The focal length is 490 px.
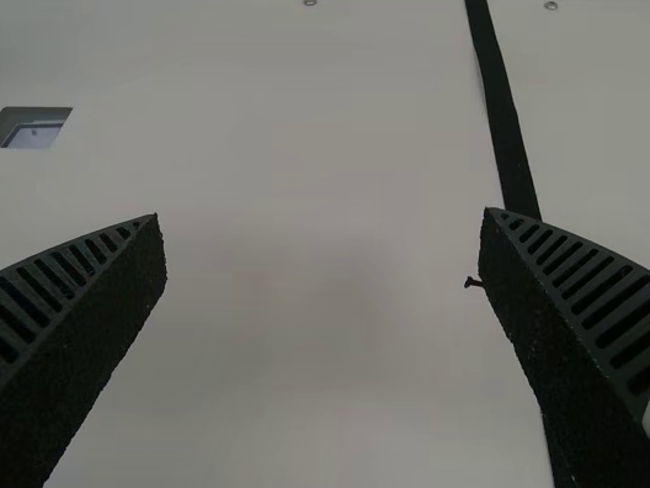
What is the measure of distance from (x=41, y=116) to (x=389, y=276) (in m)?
0.338

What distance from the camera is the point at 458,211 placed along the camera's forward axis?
341mm

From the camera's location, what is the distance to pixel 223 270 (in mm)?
325

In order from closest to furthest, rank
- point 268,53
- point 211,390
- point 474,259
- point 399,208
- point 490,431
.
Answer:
point 490,431 → point 211,390 → point 474,259 → point 399,208 → point 268,53

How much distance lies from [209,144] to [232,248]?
0.350 feet

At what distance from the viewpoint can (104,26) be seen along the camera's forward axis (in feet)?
1.662

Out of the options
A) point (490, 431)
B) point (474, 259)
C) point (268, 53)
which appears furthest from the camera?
point (268, 53)

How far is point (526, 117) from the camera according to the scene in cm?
39.3

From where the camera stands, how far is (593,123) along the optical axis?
38.6cm

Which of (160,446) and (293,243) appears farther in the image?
(293,243)

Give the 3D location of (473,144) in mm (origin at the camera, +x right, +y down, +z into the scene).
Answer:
(119, -79, 379)

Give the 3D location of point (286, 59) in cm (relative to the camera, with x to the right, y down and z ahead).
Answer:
(-3.7, -17.5, 45.7)

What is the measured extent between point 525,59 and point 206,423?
408 millimetres

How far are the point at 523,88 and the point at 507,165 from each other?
0.335 feet

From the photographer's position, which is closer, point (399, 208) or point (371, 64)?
point (399, 208)

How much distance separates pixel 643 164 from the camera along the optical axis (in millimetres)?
358

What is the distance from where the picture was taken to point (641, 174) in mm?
352

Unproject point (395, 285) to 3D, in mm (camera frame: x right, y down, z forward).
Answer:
(46, 26, 311)

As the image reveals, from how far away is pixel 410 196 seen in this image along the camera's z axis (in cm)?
35.2

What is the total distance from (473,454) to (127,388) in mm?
195

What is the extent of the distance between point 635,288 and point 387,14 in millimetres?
484

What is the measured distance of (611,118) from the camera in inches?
15.30

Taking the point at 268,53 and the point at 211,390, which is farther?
the point at 268,53
